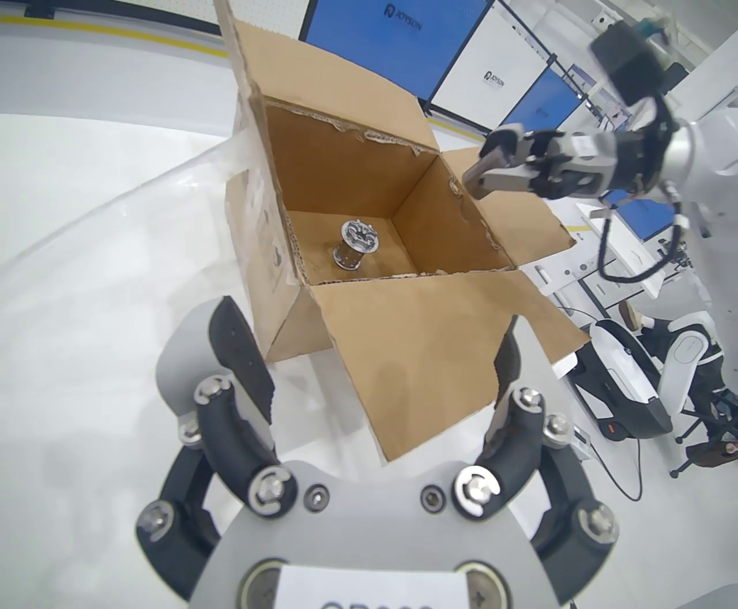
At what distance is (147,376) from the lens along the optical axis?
0.248 meters

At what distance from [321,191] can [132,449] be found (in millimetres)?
378

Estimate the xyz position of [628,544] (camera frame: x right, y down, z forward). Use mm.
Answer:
(1314, 1245, 1243)

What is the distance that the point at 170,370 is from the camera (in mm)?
76

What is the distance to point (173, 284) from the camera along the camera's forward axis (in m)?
0.299

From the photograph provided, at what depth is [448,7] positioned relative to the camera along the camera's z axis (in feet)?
6.621

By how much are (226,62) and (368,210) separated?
198.8 cm

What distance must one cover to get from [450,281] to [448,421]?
0.456 feet

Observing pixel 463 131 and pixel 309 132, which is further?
pixel 463 131

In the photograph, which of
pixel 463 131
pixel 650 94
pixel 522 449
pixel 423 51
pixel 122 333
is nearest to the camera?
pixel 522 449

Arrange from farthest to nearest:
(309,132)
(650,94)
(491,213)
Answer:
(491,213) → (309,132) → (650,94)

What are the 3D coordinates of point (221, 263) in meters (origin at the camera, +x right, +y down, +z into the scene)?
(-0.192, -0.052, 0.338)

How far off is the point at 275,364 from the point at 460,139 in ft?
11.079

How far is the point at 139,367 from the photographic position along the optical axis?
24.9 cm

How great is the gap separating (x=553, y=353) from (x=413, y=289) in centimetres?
15.6

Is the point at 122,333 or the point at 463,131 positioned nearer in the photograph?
the point at 122,333

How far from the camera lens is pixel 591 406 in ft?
5.188

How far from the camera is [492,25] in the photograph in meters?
2.270

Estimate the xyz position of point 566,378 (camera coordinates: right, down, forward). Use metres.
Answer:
(1.185, 0.454, 1.662)

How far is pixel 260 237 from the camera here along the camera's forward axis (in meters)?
0.248

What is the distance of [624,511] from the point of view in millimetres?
1340

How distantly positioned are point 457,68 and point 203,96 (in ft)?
7.740
